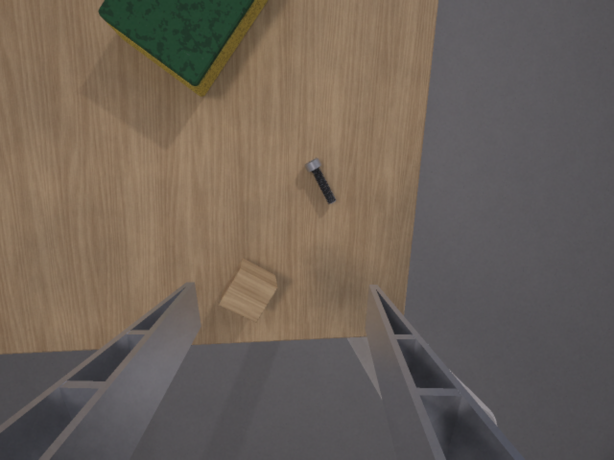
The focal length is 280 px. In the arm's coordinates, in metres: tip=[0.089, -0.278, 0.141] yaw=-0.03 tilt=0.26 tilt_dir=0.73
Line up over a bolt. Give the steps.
Bolt: at (320, 179)
Spot straight below the gripper: (267, 233)
Offset right in the image ~ 0.042 m
Offset up in the image ~ 0.043 m
Image right, in the arm's axes = (cos(yaw), sin(yaw)) = (cos(-0.03), sin(-0.03)) = (1.000, -0.030)
Image up, in the arm's axes = (-sin(yaw), cos(yaw)) = (0.030, 1.000)
Move = offset right * image right + offset up * image up = 0.042 * (1.000, -0.030) + 0.043 * (0.030, 1.000) = (0.043, 0.042) m
Target = tip + move = (0.089, -0.278) + (0.043, 0.042) = (0.132, -0.236) m
Length of the move = sqrt(0.043**2 + 0.042**2) = 0.060 m
Already lined up (within 0.02 m)? 0.060 >= 0.02, so no
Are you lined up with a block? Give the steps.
Block: at (248, 290)
Spot straight below the gripper: (267, 233)
Offset right in the image ~ -0.015 m
Offset up in the image ~ -0.036 m
Image right, in the arm's axes = (cos(yaw), sin(yaw)) = (cos(-0.03), sin(-0.03)) = (1.000, -0.030)
Image up, in the arm's axes = (-sin(yaw), cos(yaw)) = (0.030, 1.000)
Move = offset right * image right + offset up * image up = -0.015 * (1.000, -0.030) + (-0.036) * (0.030, 1.000) = (-0.016, -0.036) m
Target = tip + move = (0.089, -0.278) + (-0.016, -0.036) = (0.073, -0.314) m
Length of the move = sqrt((-0.016)**2 + (-0.036)**2) = 0.039 m
Lined up (within 0.02 m)? 0.039 >= 0.02, so no
